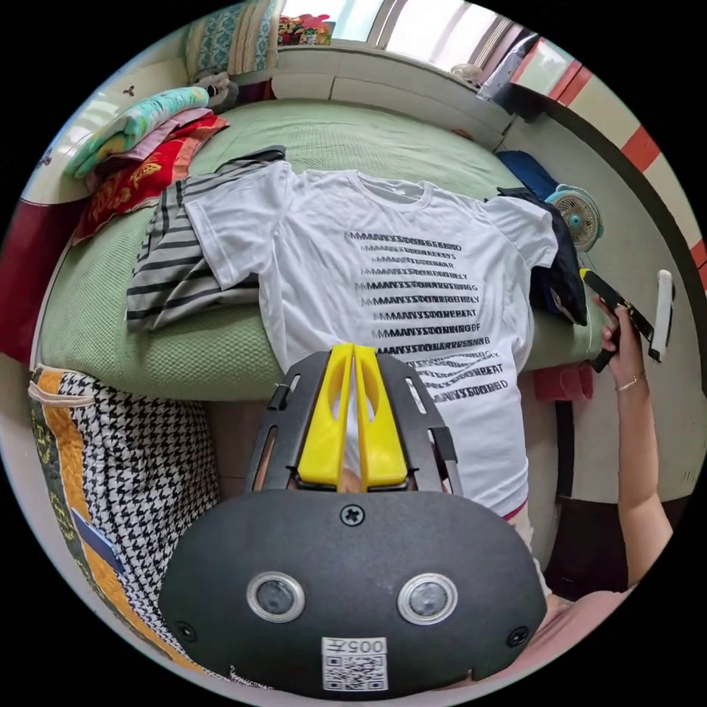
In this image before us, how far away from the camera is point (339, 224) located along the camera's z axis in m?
0.33

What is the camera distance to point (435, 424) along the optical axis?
78mm

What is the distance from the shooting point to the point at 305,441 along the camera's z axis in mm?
72

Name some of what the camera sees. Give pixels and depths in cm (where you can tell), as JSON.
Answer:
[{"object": "grey striped garment", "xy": [173, 258]}, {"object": "white t-shirt", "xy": [383, 243], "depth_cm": 34.0}, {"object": "houndstooth bag", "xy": [125, 464]}, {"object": "green bed", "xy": [353, 140]}]

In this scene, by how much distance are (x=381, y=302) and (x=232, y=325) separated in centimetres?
22.6

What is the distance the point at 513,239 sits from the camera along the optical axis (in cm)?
35.2

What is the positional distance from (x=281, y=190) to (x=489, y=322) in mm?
447

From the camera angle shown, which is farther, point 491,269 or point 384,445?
point 491,269

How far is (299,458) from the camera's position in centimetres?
6.7

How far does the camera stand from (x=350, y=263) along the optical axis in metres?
0.32

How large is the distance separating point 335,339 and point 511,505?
42.1 cm

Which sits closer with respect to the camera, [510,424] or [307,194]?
[510,424]

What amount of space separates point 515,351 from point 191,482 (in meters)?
0.83

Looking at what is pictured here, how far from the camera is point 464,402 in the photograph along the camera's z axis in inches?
10.29

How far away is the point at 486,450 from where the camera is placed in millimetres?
253

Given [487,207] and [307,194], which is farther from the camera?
[487,207]

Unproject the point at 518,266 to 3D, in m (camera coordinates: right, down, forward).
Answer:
(0.370, -0.208, 0.354)

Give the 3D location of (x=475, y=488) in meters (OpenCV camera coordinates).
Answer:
(0.184, 0.199, 0.246)
